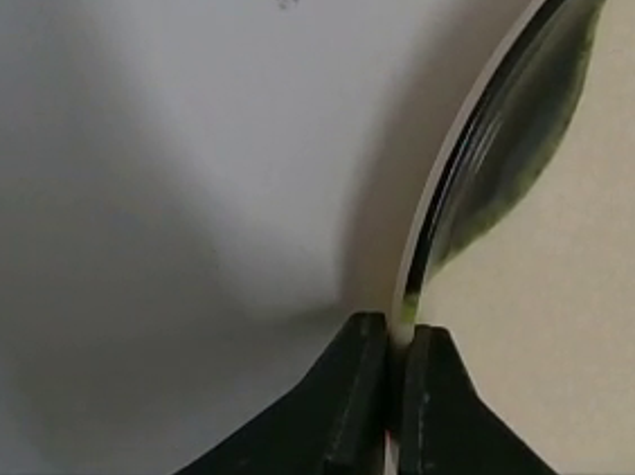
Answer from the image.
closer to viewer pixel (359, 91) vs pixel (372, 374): pixel (372, 374)
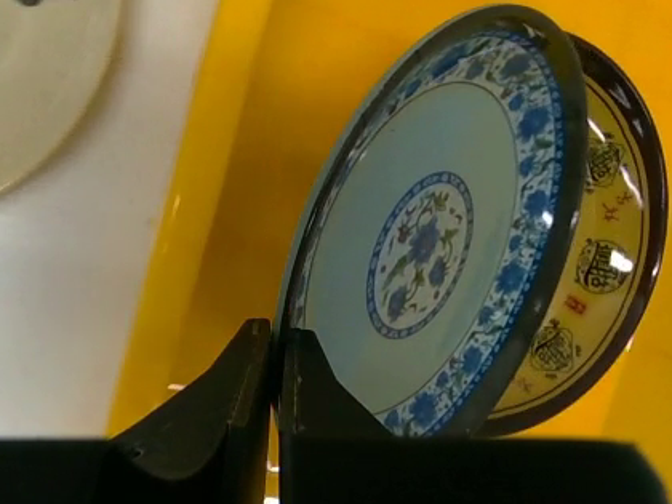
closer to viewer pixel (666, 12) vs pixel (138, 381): pixel (138, 381)
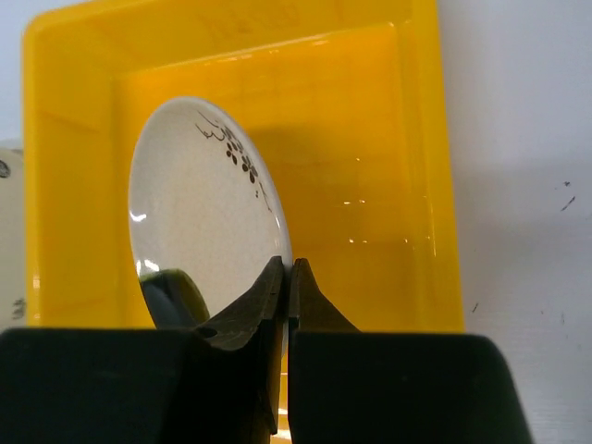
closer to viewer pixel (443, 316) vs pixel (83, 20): pixel (443, 316)
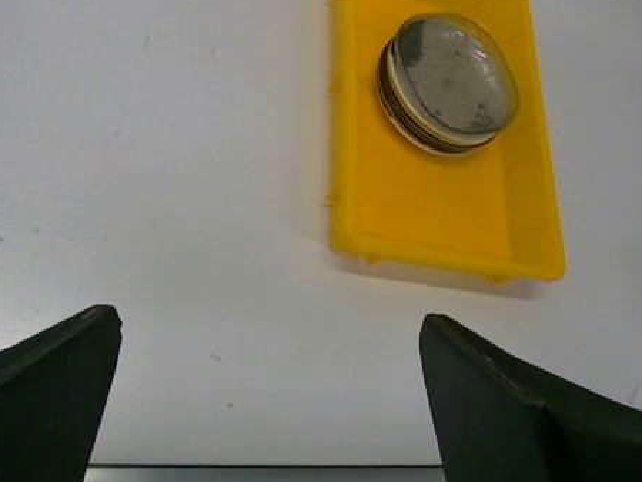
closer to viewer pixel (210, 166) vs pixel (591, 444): pixel (591, 444)
